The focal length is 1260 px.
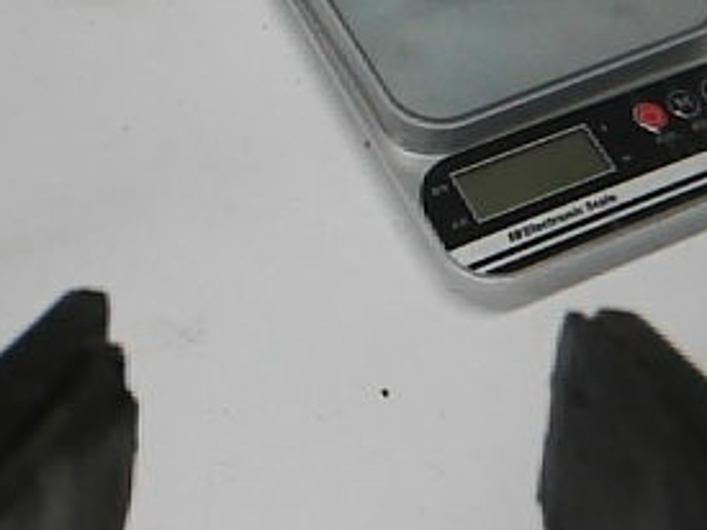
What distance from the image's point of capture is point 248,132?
1.492 ft

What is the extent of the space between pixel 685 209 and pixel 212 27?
0.19 m

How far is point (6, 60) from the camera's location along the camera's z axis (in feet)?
1.53

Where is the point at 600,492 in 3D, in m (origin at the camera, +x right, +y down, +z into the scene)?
(0.021, 0.019, 0.111)

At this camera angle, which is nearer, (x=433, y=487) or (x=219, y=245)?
(x=433, y=487)

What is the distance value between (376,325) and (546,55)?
4.37 inches

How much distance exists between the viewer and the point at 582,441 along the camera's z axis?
116 millimetres

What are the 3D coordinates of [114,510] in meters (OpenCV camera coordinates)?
(-0.021, 0.022, 0.117)

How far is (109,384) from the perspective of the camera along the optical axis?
111 millimetres

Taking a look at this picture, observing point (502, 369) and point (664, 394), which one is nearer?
point (664, 394)

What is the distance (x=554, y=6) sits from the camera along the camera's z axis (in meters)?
0.44

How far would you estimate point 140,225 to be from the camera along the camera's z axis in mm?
433

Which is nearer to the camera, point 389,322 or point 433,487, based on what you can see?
point 433,487

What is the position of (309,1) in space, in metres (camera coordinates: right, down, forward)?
(-0.016, -0.095, 0.450)

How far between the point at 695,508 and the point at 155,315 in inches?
13.25

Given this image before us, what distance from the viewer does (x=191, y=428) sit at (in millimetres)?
397

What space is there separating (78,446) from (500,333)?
321 mm

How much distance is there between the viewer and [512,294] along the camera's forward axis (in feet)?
1.39

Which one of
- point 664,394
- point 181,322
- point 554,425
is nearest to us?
point 664,394

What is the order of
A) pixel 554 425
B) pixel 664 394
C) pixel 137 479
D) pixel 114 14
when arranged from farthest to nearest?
1. pixel 114 14
2. pixel 137 479
3. pixel 554 425
4. pixel 664 394

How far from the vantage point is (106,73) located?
46.6 cm

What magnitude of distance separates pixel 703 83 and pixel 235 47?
0.17 meters

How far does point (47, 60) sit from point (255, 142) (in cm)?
8.7
